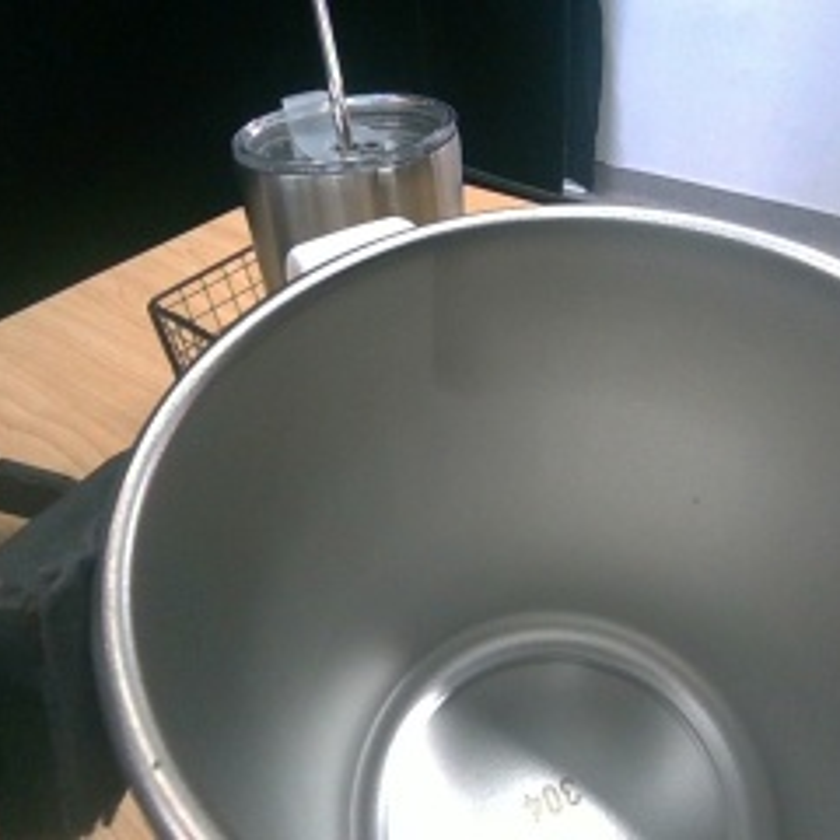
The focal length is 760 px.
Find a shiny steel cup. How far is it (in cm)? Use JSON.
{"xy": [316, 187], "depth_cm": 26.6}
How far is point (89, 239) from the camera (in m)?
1.047
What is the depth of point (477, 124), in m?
1.562
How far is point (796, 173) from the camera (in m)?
1.891
